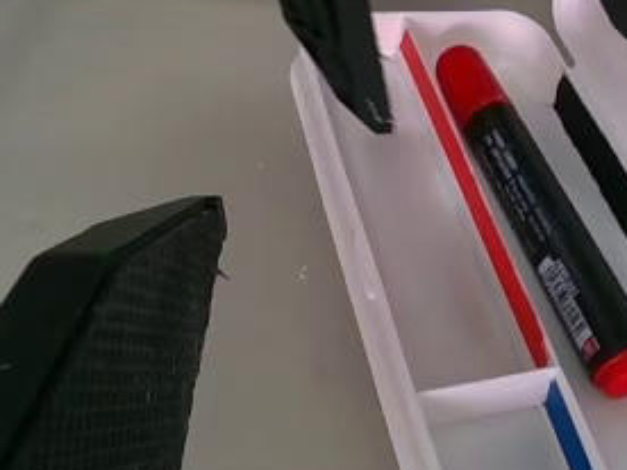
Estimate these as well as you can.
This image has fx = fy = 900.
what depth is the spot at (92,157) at 10.6 inches
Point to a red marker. (541,212)
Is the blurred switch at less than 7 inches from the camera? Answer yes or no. blurred switch not visible
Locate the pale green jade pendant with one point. no pale green jade pendant in view
